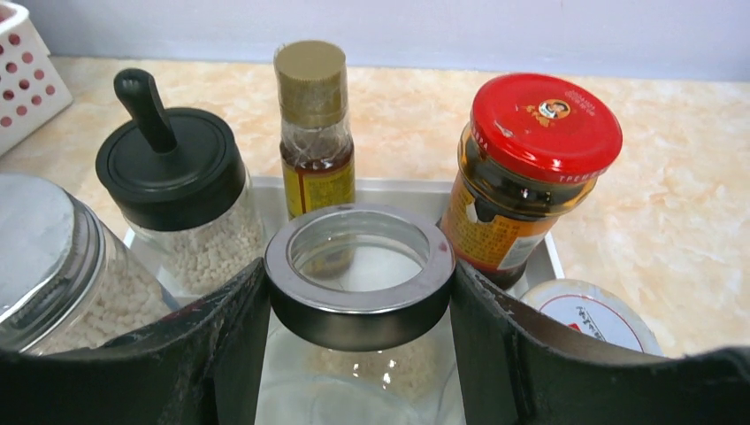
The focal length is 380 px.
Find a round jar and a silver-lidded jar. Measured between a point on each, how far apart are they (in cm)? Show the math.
Round jar: pixel (539, 145), depth ≈ 15.5 cm
Silver-lidded jar: pixel (376, 341), depth ≈ 11.4 cm
Difference across the image ≈ 9.4 cm
Depth difference = 15.5 − 11.4 = 4.1 cm
Straight-line distance = √(difference across the image² + depth difference²) = √(9.4² + 4.1²) = 10.3 cm
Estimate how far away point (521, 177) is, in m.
0.162
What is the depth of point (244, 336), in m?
0.100
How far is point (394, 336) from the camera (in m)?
0.115
